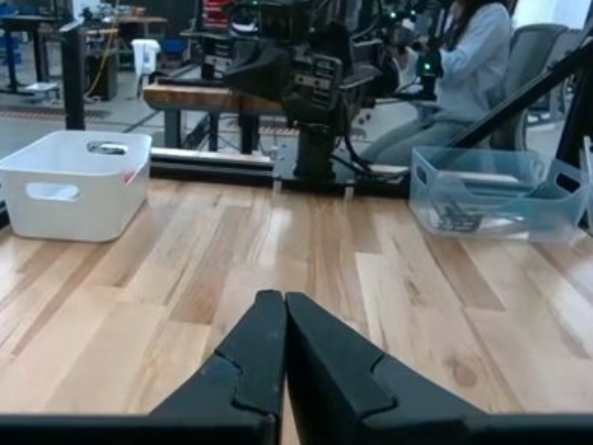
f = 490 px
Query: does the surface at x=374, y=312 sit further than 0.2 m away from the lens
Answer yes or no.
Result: Yes
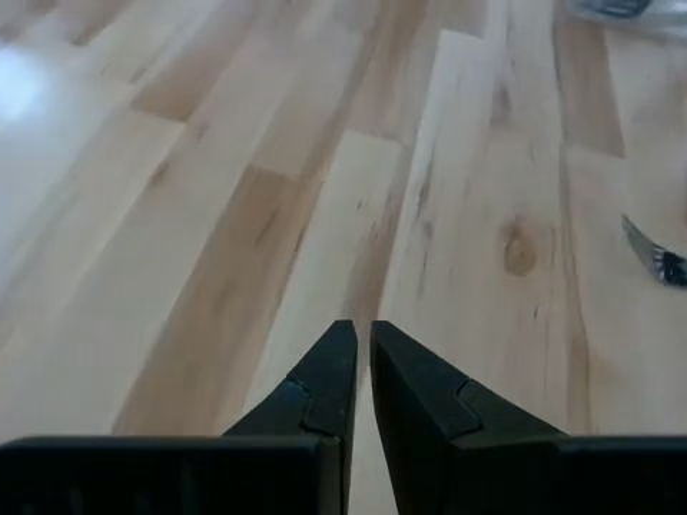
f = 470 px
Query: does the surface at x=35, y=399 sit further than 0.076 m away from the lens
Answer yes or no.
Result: Yes
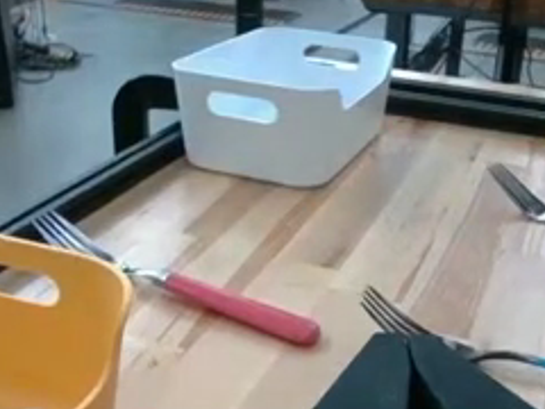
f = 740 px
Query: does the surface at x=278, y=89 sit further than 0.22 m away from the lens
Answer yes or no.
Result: Yes
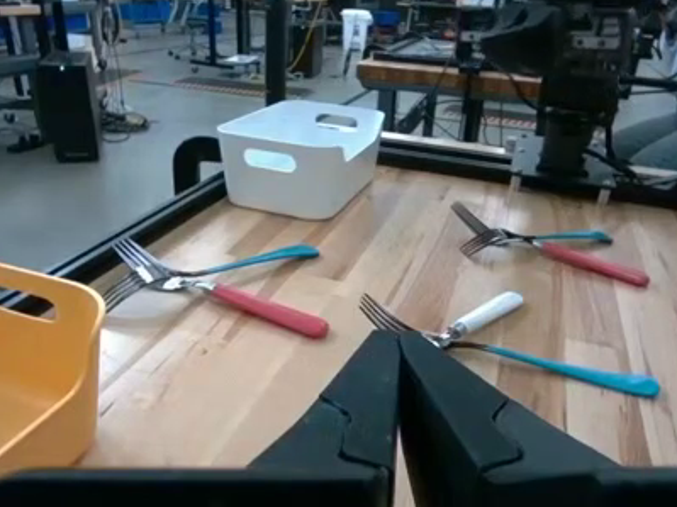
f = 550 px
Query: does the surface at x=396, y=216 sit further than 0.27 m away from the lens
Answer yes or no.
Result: Yes
